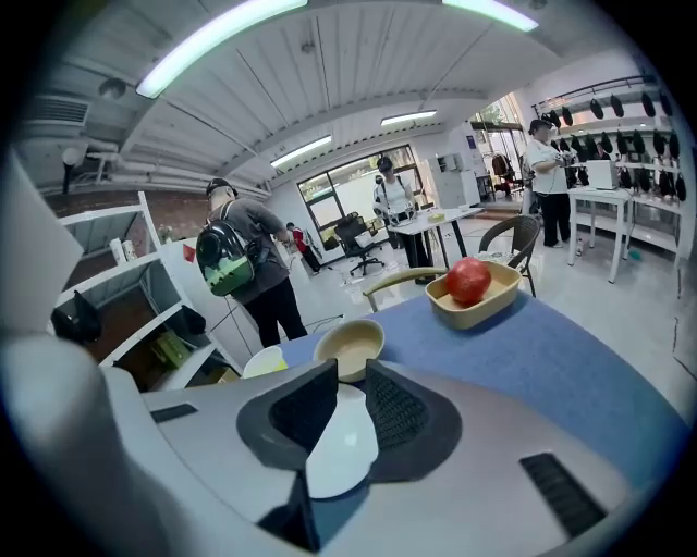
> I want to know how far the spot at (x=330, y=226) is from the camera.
I'd say 474 cm.
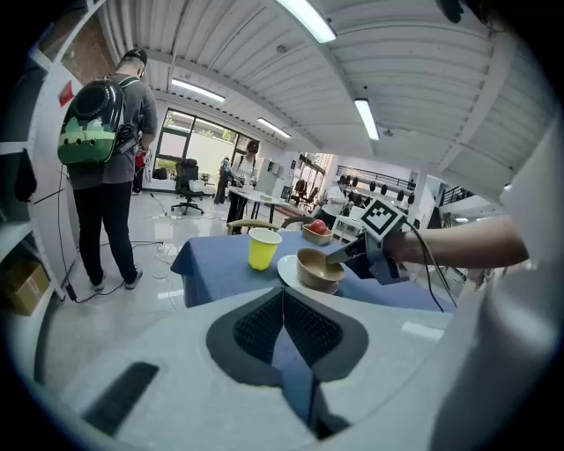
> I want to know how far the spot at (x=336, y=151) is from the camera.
I'd say 413 cm.
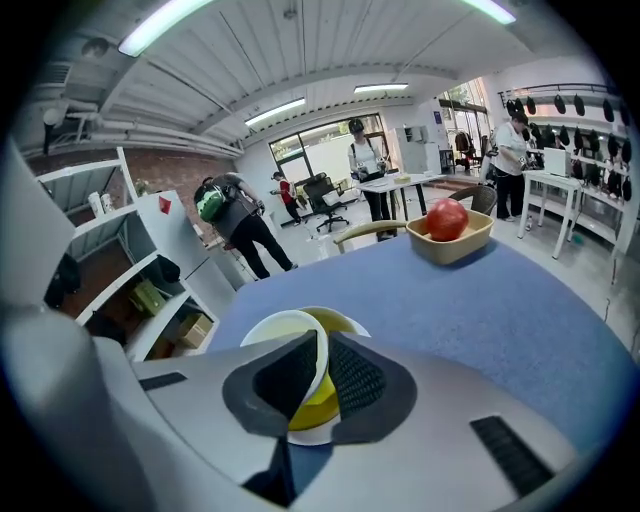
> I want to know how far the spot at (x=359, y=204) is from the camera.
I'd say 393 cm.
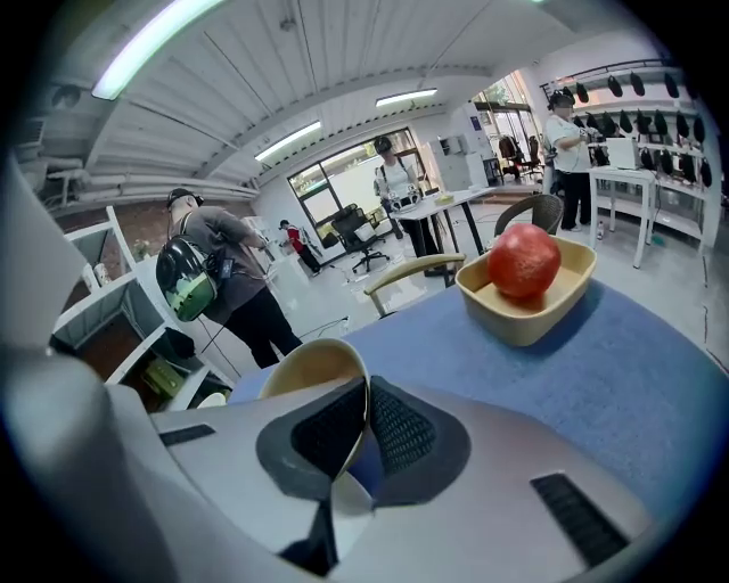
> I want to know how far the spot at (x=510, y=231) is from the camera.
I'd say 15 cm.
